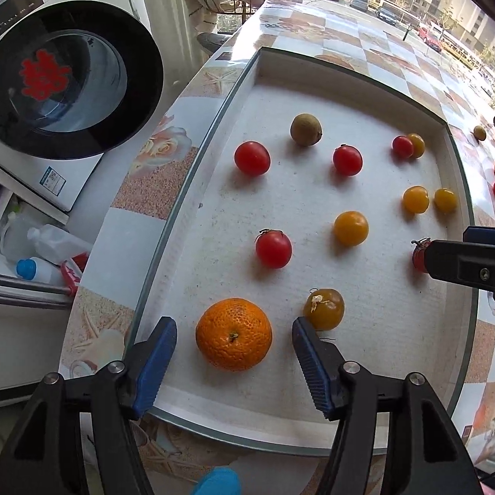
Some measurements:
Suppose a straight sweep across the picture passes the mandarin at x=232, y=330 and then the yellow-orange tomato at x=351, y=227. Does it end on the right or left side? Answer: right
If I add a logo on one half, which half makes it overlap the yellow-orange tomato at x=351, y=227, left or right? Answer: right
